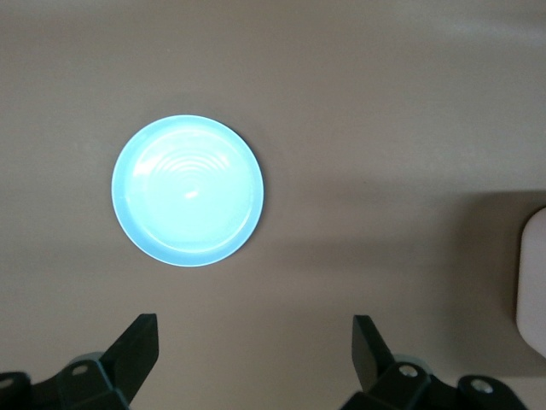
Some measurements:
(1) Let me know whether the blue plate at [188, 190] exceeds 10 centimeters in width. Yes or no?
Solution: yes
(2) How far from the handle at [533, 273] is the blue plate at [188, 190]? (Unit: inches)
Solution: They're about 17.2 inches apart.
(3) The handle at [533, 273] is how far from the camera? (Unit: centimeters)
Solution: Close to 39.9 centimeters.
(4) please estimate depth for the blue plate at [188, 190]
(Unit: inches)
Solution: Roughly 16.4 inches from the viewpoint.
